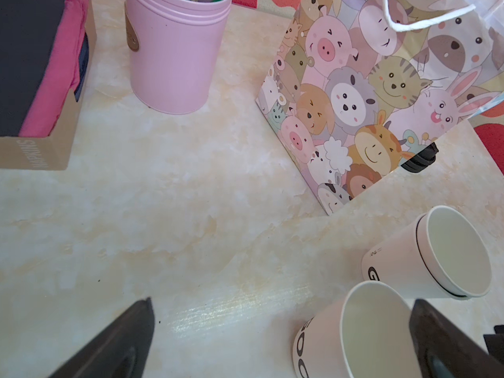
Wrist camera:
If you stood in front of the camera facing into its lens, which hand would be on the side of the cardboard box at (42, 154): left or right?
right
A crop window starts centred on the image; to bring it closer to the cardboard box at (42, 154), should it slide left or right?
left
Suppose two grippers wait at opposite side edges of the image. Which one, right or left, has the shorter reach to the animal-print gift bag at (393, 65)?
right
